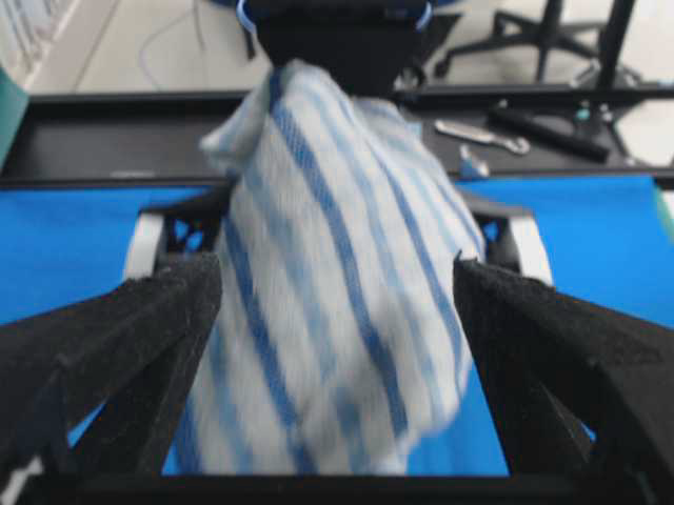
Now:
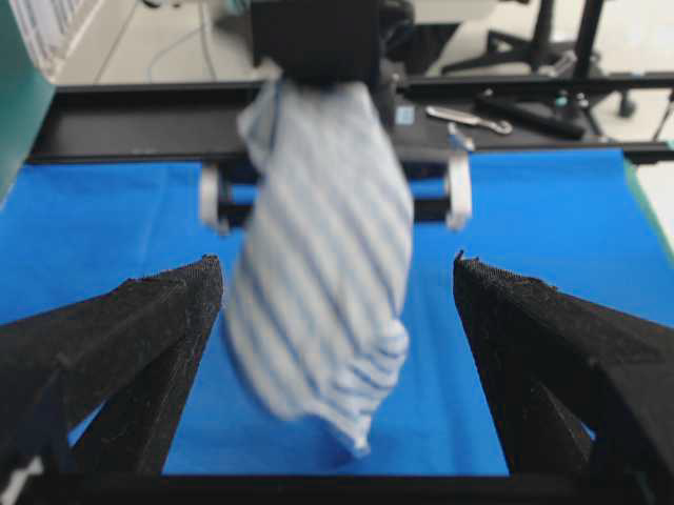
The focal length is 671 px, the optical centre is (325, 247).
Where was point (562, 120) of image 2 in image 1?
[584, 137]
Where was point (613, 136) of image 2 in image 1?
[641, 157]
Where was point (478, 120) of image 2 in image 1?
[492, 137]
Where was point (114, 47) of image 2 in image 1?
[105, 28]
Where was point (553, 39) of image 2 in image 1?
[564, 20]
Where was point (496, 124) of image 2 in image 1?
[512, 143]
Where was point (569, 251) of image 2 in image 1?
[595, 301]
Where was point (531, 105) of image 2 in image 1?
[550, 120]
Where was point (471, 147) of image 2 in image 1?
[485, 173]
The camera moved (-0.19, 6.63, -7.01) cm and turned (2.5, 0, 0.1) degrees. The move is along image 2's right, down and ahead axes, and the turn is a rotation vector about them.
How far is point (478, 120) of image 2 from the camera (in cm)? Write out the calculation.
Same point in image 1: (492, 137)
Lens distortion: small
With the camera's turn undone = (492, 137) rotated by (-2.5, 0, -0.1) degrees = (491, 167)
Shift in y = 167 − 120 = 47 px
Pixels from centre = 167 − 247 = -80 px
Depth = (focal length × move down − pixels from centre × move ahead) / shift = (671 × 6.63 − (-80) × (-7.01)) / 47 = (4448.73 − 560.8) / 47 = 3887.93 / 47 = 82.7 cm
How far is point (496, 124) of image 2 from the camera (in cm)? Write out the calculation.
Same point in image 1: (512, 143)
Lens distortion: small
With the camera's turn undone = (512, 143) rotated by (-2.5, 0, -0.1) degrees = (511, 172)
Shift in y = 172 − 124 = 48 px
Pixels from centre = 172 − 247 = -75 px
Depth = (focal length × move down − pixels from centre × move ahead) / shift = (671 × 6.63 − (-75) × (-7.01)) / 48 = (4448.73 − 525.75) / 48 = 3922.98 / 48 = 81.7 cm
